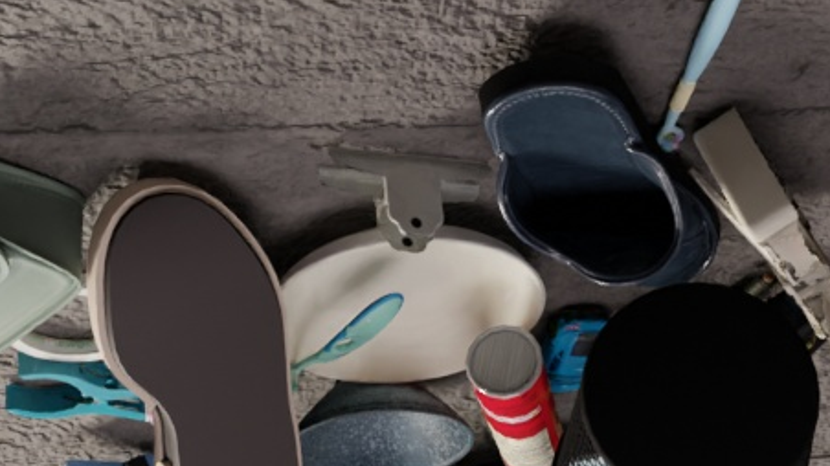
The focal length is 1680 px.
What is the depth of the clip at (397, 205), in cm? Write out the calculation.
Opposite edges: (320, 174), (493, 193)
Actual span ≈ 10.3 cm
Span in the image = √((493 − 320)² + (193 − 174)²) = 174 px
Distance = focal length × actual span ÷ span in the image = 1680 × 10.3 ÷ 174 = 99.4 cm
